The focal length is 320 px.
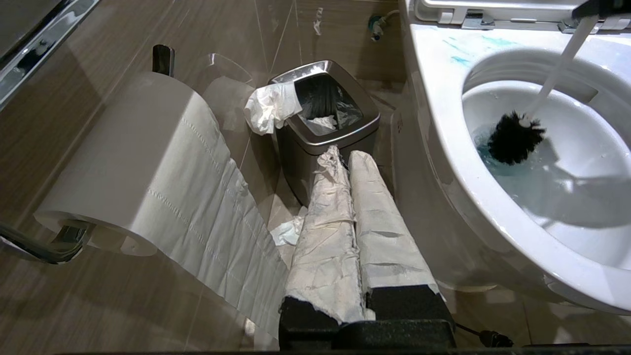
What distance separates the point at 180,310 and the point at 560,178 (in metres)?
0.644

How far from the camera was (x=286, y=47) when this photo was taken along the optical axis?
85.8cm

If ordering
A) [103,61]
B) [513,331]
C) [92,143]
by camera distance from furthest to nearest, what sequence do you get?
[513,331], [103,61], [92,143]

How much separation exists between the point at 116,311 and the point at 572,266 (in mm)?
453

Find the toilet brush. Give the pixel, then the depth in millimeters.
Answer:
(515, 137), 570 millimeters

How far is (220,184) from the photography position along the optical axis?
0.853 ft

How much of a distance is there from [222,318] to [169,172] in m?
0.435

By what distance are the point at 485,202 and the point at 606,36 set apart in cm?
43.9

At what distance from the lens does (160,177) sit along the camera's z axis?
7.47 inches

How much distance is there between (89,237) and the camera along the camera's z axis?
0.177 m

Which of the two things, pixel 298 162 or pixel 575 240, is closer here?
pixel 575 240

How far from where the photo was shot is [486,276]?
50.1cm

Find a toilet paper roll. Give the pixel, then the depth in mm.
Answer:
[128, 162], 179 mm

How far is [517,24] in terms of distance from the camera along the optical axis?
1.820ft

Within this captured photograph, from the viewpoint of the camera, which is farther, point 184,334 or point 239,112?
point 239,112

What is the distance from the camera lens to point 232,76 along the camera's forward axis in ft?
1.670

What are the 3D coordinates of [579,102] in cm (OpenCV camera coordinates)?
(46.6, -13.3, 55.7)

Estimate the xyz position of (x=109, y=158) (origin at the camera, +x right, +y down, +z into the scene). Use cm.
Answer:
(-11.2, -1.1, 17.6)

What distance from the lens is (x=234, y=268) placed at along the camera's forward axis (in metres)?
0.306
